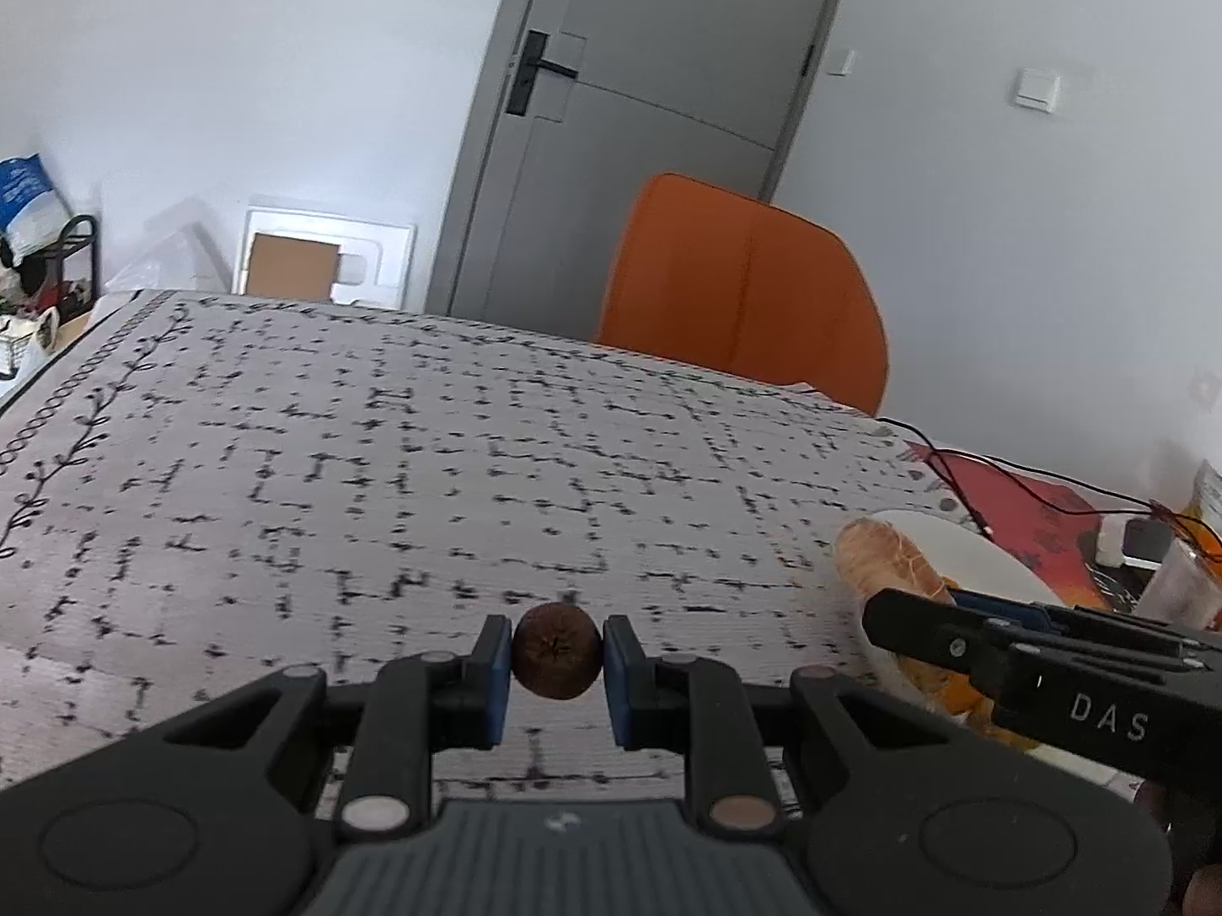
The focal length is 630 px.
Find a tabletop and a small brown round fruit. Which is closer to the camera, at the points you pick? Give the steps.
Tabletop: at (399, 468), depth ≈ 30.1 cm
Small brown round fruit: at (556, 650), depth ≈ 13.3 cm
Comparison: 13.3 < 30.1
Closer to the camera: small brown round fruit
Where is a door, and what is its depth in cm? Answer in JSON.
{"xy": [651, 88], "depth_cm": 141.5}
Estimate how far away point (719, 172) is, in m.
1.582
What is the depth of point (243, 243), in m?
1.429
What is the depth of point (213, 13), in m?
1.074
